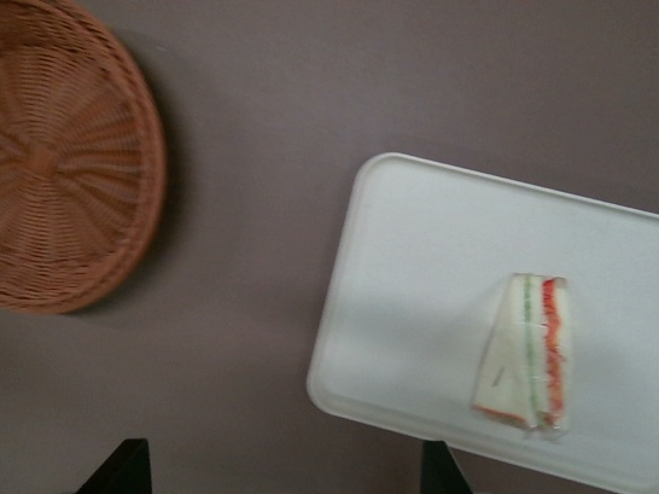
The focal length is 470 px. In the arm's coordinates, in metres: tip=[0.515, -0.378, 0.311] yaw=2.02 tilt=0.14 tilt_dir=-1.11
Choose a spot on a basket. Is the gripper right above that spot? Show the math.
Basket: at (51, 156)
Going straight down, the gripper lands at: (354, 296)
Error right in the picture ≈ -0.303 m
Error up in the picture ≈ 0.141 m
Picture right, in the arm's axes = (cos(yaw), sin(yaw)) = (cos(2.02), sin(2.02)) = (-0.434, 0.901)
Picture up, in the arm's axes = (-sin(yaw), cos(yaw)) = (-0.901, -0.434)
Move = error right · picture right + error up · picture up = -0.303 · (-0.434, 0.901) + 0.141 · (-0.901, -0.434) = (0.004, -0.334) m
New position = tip + move = (0.515, -0.378) + (0.004, -0.334) = (0.519, -0.712) m
Length of the move = √(0.004² + (-0.334)²) = 0.334 m
Lined up (within 0.02 m)? 0.334 ≥ 0.02, so no
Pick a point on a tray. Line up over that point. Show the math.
Tray: at (437, 236)
Going straight down, the gripper lands at: (354, 296)
Error right in the picture ≈ 0.079 m
Error up in the picture ≈ 0.060 m
Picture right, in the arm's axes = (cos(yaw), sin(yaw)) = (cos(2.02), sin(2.02)) = (-0.434, 0.901)
Picture up, in the arm's axes = (-sin(yaw), cos(yaw)) = (-0.901, -0.434)
Move = error right · picture right + error up · picture up = 0.079 · (-0.434, 0.901) + 0.060 · (-0.901, -0.434) = (-0.088, 0.045) m
New position = tip + move = (0.515, -0.378) + (-0.088, 0.045) = (0.427, -0.333) m
Length of the move = √((-0.088)² + 0.045²) = 0.099 m
Already lined up (within 0.02 m)? 0.099 ≥ 0.02, so no
